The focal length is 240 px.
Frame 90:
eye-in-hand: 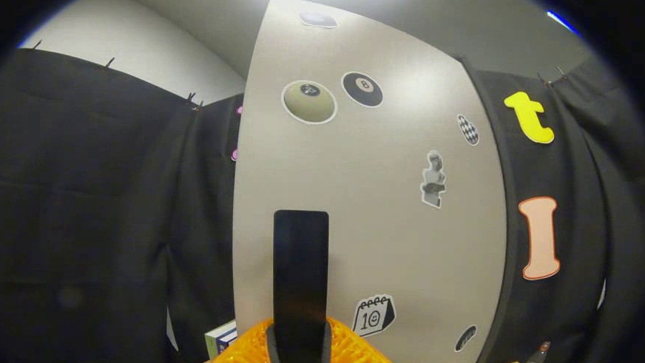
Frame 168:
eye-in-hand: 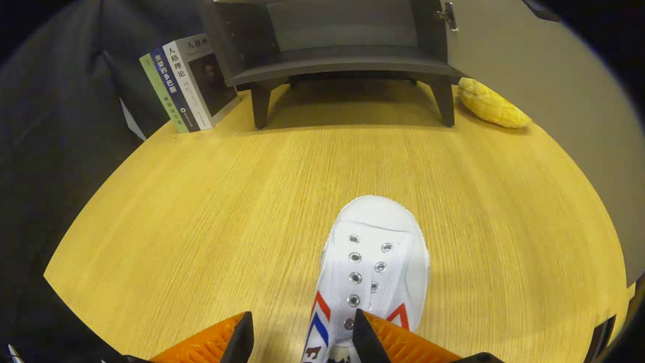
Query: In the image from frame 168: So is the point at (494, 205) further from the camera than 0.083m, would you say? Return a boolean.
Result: True
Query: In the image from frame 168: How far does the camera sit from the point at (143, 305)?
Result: 0.168m
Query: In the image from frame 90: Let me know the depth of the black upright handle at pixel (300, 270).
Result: 0.121m
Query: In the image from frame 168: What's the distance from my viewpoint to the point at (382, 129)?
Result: 0.326m
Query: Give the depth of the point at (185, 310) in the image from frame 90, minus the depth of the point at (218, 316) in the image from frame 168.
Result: 0.465m
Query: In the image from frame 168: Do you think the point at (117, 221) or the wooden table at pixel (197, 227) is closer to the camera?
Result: The wooden table at pixel (197, 227)
